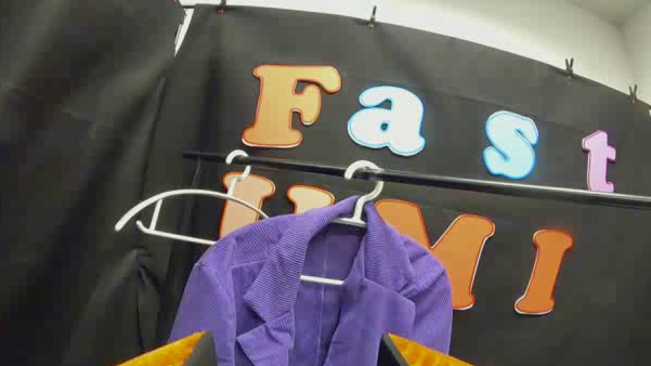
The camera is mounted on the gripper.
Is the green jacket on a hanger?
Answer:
The jacket is purple, and yes.
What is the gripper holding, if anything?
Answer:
The gripper doesn't appear to be holding anything; its jaws are apart.
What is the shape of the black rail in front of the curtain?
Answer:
It is a long, thin, straight bar.
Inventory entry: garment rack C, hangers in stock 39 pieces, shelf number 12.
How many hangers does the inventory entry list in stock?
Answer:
The entry lists 39 pieces in stock.
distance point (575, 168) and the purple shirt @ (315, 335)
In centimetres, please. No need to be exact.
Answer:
100 cm
